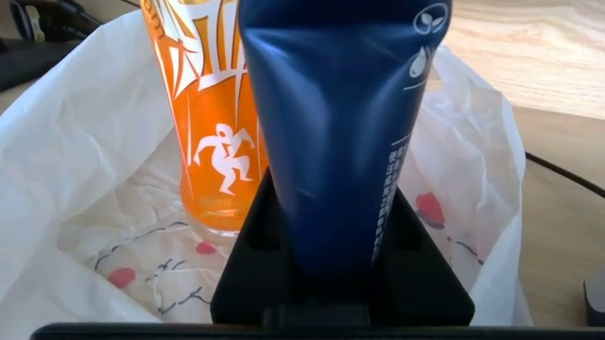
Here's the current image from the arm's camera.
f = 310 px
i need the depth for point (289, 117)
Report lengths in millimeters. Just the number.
50
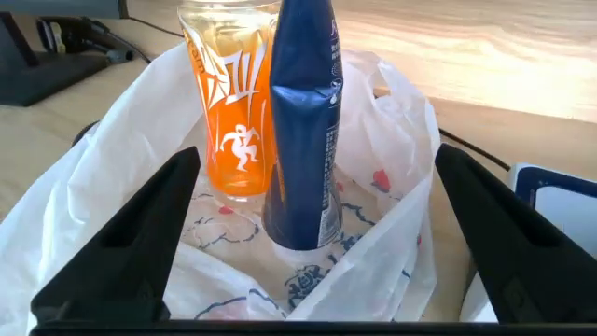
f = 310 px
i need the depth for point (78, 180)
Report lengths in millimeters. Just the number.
204
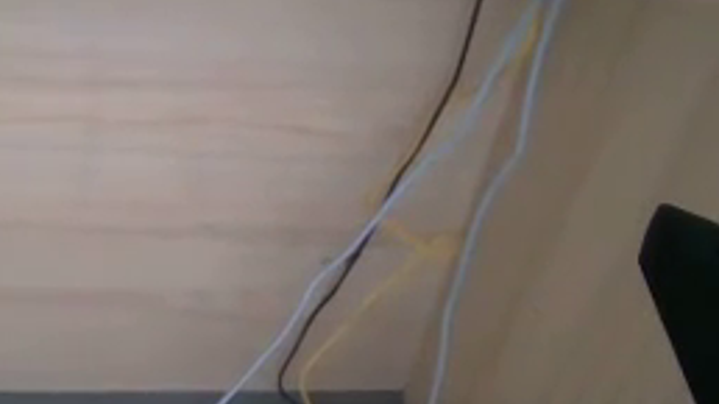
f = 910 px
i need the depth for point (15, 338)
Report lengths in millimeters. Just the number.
1099
